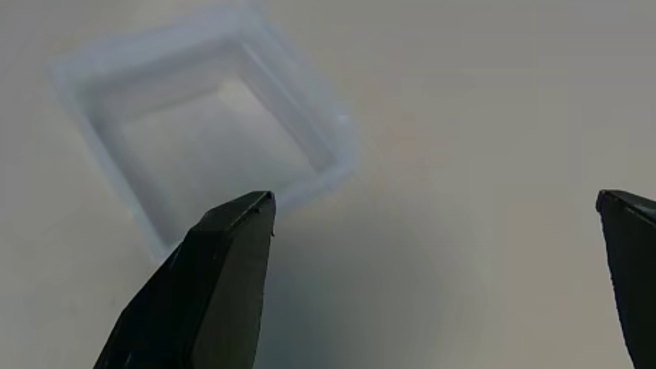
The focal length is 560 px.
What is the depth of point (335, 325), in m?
0.241
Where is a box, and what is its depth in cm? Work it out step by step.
Location: (208, 123)
Edge pixels: (100, 161), (320, 77)
Apparent span = sqrt((320 - 100)^2 + (161 - 77)^2) = 235 px
Actual span ≈ 12.2 cm
Distance = focal length * actual span / apparent span = 560 * 12.2 / 235 = 29.1 cm
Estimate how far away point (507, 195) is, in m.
0.299
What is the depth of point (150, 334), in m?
0.079
